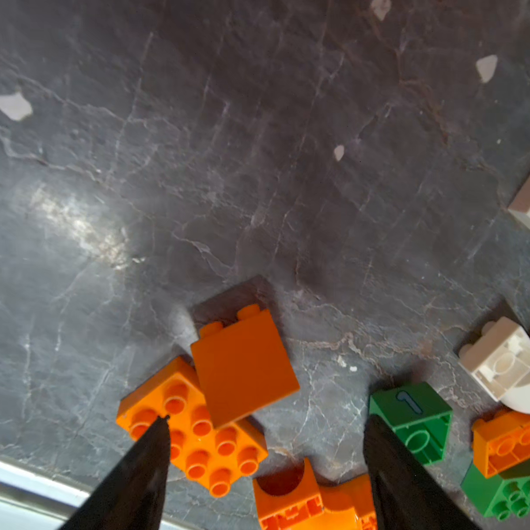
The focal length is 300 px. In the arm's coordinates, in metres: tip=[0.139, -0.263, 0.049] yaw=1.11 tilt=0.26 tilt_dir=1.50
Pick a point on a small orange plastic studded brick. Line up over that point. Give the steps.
Small orange plastic studded brick: at (218, 455)
Spot straight below the gripper: (261, 409)
Error right in the image ~ -0.015 m
Error up in the image ~ -0.039 m
Image right, in the arm's axes = (cos(yaw), sin(yaw)) = (cos(1.11), sin(1.11)) = (0.445, 0.896)
Image up, in the arm's axes = (-sin(yaw), cos(yaw)) = (-0.896, 0.445)
Move = error right * image right + error up * image up = -0.015 * (0.445, 0.896) + (-0.039) * (-0.896, 0.445) = (0.028, -0.031) m
Goal = tip + move = (0.139, -0.263) + (0.028, -0.031) = (0.167, -0.294) m
Distance to move = sqrt(0.028**2 + (-0.031)**2) = 0.042 m
Lined up before moving (within 0.02 m)? 0.042 >= 0.02, so no
